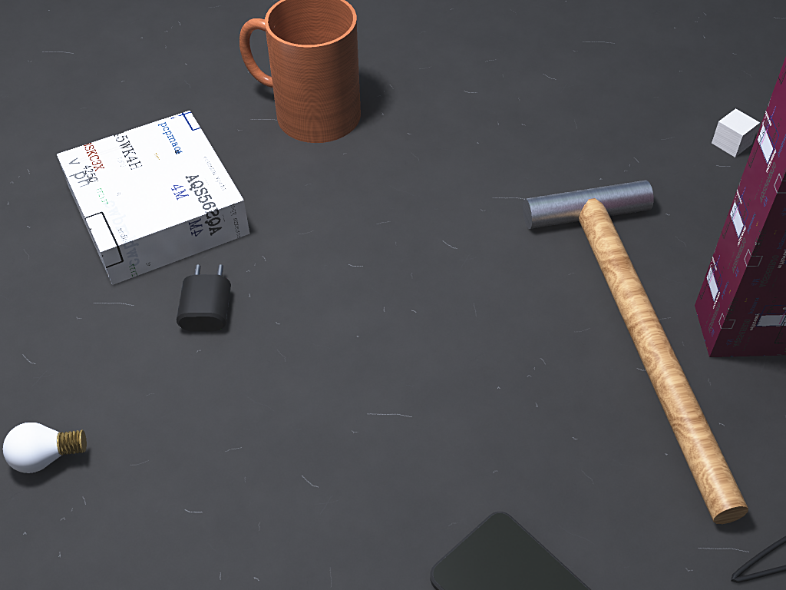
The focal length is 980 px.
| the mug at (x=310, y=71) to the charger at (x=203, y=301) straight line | 0.234m. |
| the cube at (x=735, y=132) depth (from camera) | 0.900m. |
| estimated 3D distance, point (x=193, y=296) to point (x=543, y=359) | 0.282m. |
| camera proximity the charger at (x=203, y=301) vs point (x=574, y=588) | Point (x=574, y=588). |
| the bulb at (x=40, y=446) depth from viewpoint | 0.692m. |
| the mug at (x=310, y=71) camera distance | 0.869m. |
